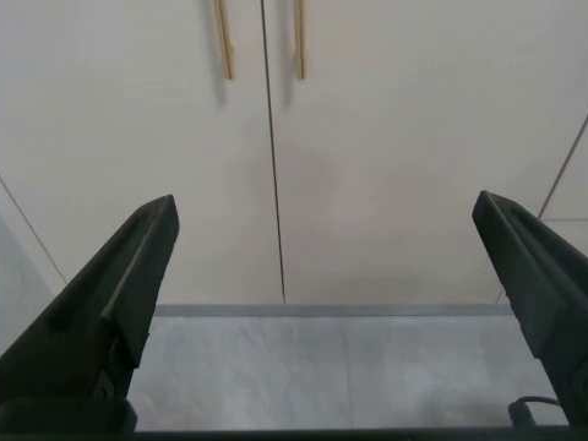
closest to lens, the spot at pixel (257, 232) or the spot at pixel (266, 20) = spot at pixel (266, 20)
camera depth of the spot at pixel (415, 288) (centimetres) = 69.3
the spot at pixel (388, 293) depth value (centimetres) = 70.3
